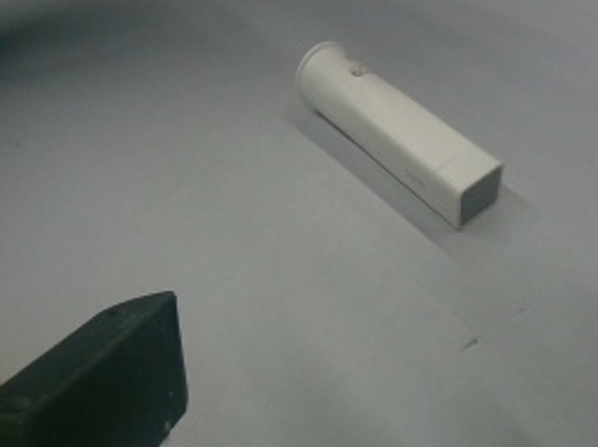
[request] How wide do my fingers need to spread to hold the white plastic tube seen at (436, 161)?
A: 0.011 meters
B: 0.023 meters
[reply] B
[request] How far is the white plastic tube seen at (436, 161) from where the picture was taken?
A: 0.224 meters
B: 0.113 meters
C: 0.159 meters
[reply] C
